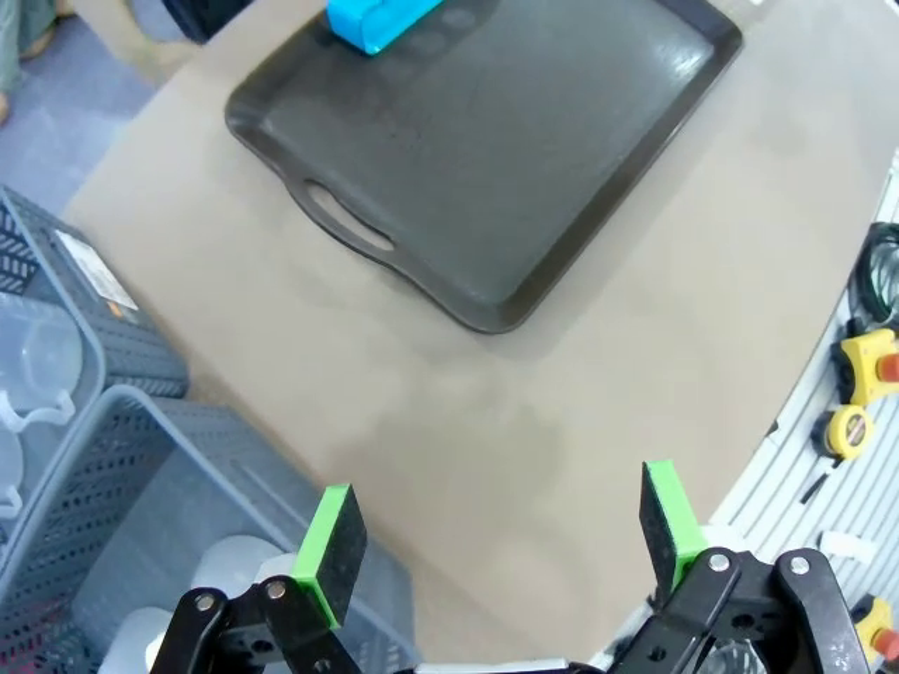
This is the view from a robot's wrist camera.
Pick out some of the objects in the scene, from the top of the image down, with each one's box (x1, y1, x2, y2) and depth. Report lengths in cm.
1. gray plastic basket: [0, 187, 188, 548]; 26.8 cm
2. black coiled cable: [855, 222, 899, 330]; 49.4 cm
3. clear plastic cup: [0, 293, 83, 432]; 28.9 cm
4. gray plastic basket: [0, 386, 416, 674]; 33.4 cm
5. yellow tape measure: [823, 404, 874, 461]; 45.8 cm

